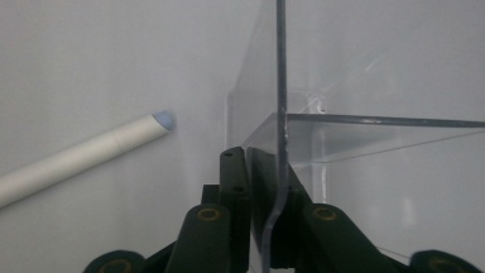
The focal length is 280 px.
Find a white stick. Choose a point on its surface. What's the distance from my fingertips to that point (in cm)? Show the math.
Where the fingertips would meet: pixel (242, 167), depth ≈ 11.2 cm
White stick: pixel (8, 188), depth ≈ 12.1 cm
Ahead = object depth - fingertip depth = 12.1 - 11.2 = 0.9 cm
Right of the fingertips ≈ -10.3 cm
Down from the fingertips ≈ 1.0 cm
Total distance = sqrt(ahead^2 + right^2 + down^2) = sqrt(0.9^2 + (-10.3)^2 + 1.0^2) = 10.4 cm
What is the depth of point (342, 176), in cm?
18.0
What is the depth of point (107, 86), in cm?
14.8
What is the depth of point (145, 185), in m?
0.15
